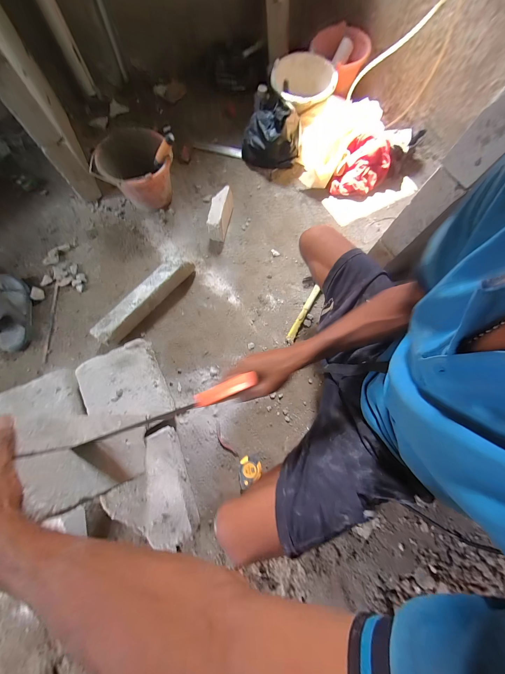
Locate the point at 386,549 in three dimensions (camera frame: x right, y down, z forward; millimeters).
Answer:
(368, 582, 609)

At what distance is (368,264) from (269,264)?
0.399 meters

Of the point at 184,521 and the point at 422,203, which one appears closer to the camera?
the point at 422,203

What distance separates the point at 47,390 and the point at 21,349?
256mm

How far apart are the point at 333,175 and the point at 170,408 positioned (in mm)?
1078

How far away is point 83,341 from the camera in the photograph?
0.743 metres

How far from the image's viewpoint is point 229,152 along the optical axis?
3.284ft

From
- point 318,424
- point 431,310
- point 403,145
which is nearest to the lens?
point 431,310

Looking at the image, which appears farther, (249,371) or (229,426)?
(229,426)

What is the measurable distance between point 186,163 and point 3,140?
0.779 metres

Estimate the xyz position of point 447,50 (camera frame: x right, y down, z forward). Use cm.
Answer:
(70.0, -102.7, 79.9)

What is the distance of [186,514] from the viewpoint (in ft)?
1.800

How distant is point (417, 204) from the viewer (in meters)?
0.500

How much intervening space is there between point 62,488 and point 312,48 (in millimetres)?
1635

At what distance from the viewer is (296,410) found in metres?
0.699

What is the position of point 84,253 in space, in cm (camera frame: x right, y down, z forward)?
(-63.5, -31.3, 83.9)

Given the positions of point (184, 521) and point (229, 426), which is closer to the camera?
point (184, 521)

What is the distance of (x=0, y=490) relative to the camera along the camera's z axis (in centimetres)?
25.0

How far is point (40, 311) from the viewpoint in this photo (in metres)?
0.791

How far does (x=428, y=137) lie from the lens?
95.9cm

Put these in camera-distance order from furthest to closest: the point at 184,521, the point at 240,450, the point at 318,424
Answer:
the point at 240,450
the point at 184,521
the point at 318,424

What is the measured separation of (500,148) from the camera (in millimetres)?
354

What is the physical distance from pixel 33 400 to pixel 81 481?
413 mm
